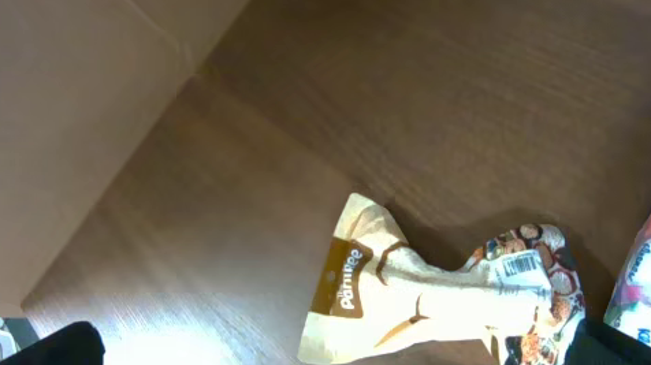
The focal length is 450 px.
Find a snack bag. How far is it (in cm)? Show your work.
Location: (393, 304)
Opposite edges: (320, 277), (579, 319)
Size in pixels = sqrt((579 - 320)^2 + (319 - 277)^2) = 262 px
Physical size ≈ 20.8 cm
Depth = focal length * physical size / size in pixels = 450 * 20.8 / 262 = 35.7 cm
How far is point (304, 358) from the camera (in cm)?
38.4
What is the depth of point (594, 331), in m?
0.079
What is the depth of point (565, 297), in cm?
31.8
